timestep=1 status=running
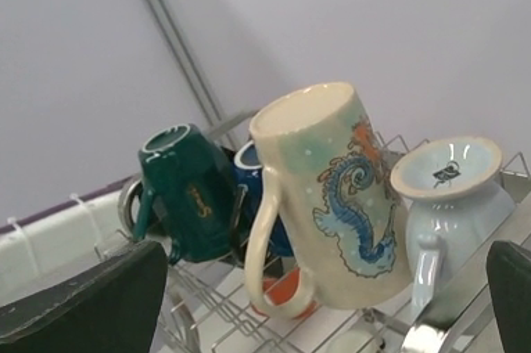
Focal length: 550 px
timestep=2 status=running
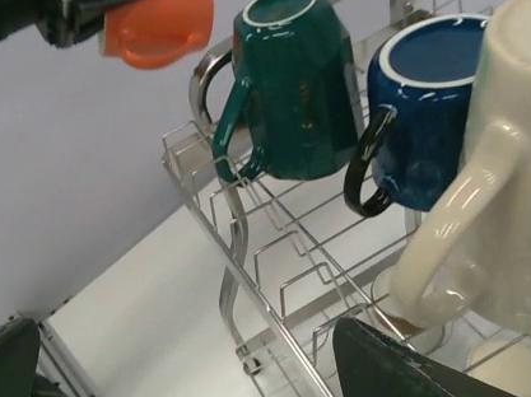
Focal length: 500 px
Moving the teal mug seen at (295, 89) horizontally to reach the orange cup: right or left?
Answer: left
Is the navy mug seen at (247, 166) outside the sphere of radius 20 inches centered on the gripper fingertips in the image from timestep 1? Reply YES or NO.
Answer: NO.
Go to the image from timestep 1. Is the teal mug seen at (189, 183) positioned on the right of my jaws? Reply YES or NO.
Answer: NO.
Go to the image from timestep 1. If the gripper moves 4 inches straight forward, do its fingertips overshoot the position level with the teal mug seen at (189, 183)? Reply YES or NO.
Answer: NO.
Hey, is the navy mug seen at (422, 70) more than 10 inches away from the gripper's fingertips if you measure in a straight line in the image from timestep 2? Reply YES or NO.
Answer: NO.
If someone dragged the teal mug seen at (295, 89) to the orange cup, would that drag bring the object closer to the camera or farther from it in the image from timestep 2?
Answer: farther
